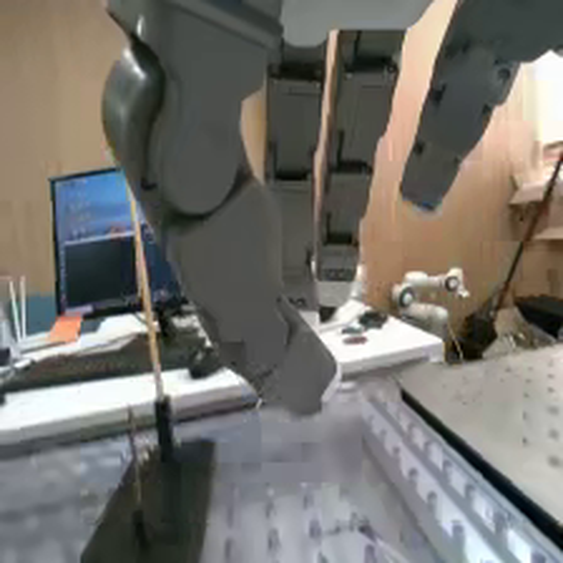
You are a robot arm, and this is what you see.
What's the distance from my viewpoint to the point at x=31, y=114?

About 95.6 in

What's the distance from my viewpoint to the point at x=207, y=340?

About 34.6 in

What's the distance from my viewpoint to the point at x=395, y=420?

About 11.6 in

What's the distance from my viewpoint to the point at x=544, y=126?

About 108.5 in

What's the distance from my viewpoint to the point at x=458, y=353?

About 106.3 in

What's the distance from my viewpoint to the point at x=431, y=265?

About 105.8 in

